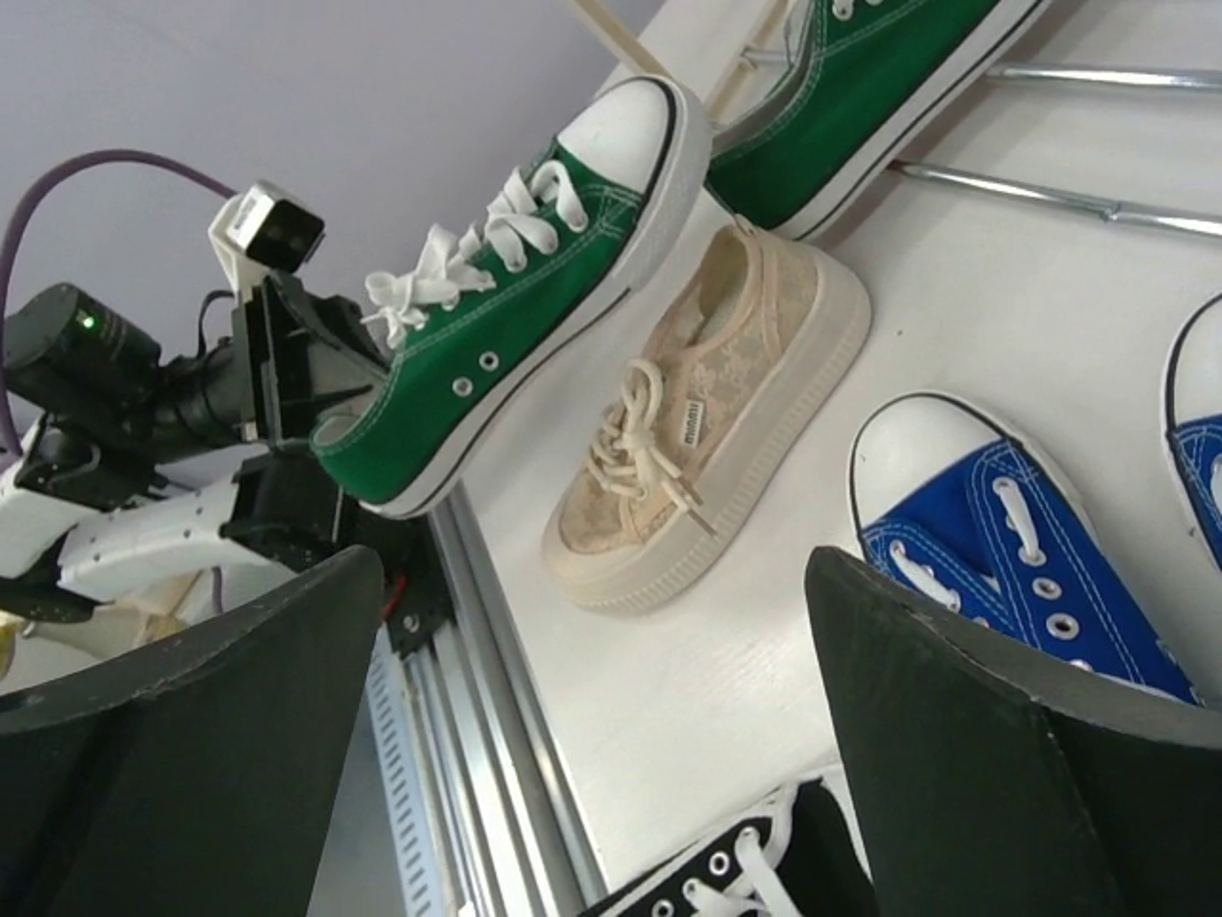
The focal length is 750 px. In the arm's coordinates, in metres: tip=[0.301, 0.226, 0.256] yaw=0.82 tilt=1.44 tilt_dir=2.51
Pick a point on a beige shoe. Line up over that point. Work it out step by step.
Beige shoe: at (697, 430)
Spot straight below the gripper: (971, 734)
Error right in the picture ≈ -0.085 m
Error up in the picture ≈ 0.154 m
Picture right, in the arm's axes = (cos(yaw), sin(yaw)) = (cos(0.82), sin(0.82)) = (0.682, 0.731)
Picture up, in the arm's axes = (-sin(yaw), cos(yaw)) = (-0.731, 0.682)
Move = error right × picture right + error up × picture up = -0.085 × (0.682, 0.731) + 0.154 × (-0.731, 0.682) = (-0.171, 0.043) m
New position = tip + move = (0.301, 0.226) + (-0.171, 0.043) = (0.130, 0.269) m
Length of the move = √((-0.171)² + 0.043²) = 0.176 m
Lined up to begin with (within 0.02 m)? 0.176 ≥ 0.02, so no
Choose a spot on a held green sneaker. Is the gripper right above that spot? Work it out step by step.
Held green sneaker: at (506, 287)
Spot straight below the gripper: (971, 734)
Error right in the picture ≈ -0.103 m
Error up in the picture ≈ 0.178 m
Picture right, in the arm's axes = (cos(yaw), sin(yaw)) = (cos(0.82), sin(0.82)) = (0.682, 0.731)
Picture up, in the arm's axes = (-sin(yaw), cos(yaw)) = (-0.731, 0.682)
Move = error right × picture right + error up × picture up = -0.103 × (0.682, 0.731) + 0.178 × (-0.731, 0.682) = (-0.200, 0.046) m
New position = tip + move = (0.301, 0.226) + (-0.200, 0.046) = (0.101, 0.272) m
Length of the move = √((-0.200)² + 0.046²) = 0.205 m
Lined up (within 0.02 m)? 0.205 ≥ 0.02, so no
